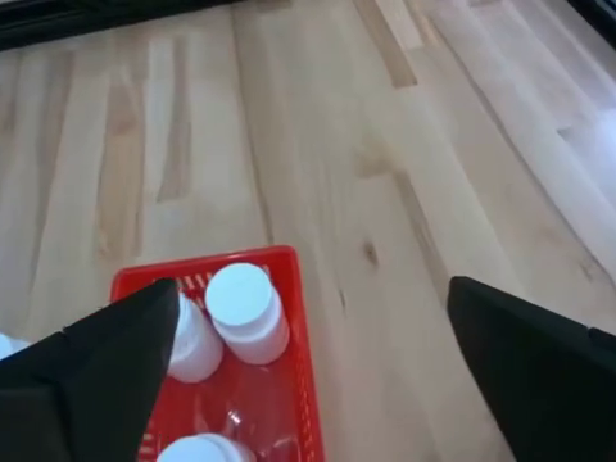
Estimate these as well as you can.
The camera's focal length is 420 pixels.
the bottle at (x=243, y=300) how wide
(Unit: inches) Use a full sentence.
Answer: A gripper closing on the bottle at (x=243, y=300) needs an opening of about 1.5 inches.
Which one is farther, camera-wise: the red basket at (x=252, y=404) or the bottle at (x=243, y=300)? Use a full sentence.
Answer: When the red basket at (x=252, y=404) and the bottle at (x=243, y=300) are compared by camera distance, the farther is the red basket.
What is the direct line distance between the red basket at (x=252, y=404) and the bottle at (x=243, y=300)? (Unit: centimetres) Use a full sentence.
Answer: Going straight from the red basket at (x=252, y=404) to the bottle at (x=243, y=300) covers 8.2 centimetres.
